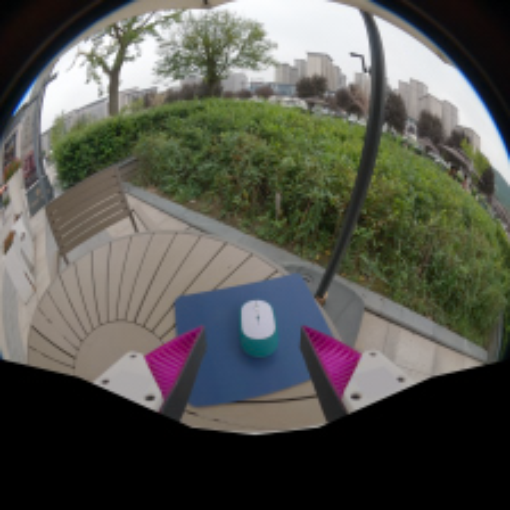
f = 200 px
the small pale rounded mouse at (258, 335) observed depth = 10.4 in.
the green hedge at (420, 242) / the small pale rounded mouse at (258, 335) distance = 58.7 in.
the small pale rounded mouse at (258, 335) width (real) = 2.0 in.
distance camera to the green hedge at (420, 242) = 43.0 in.
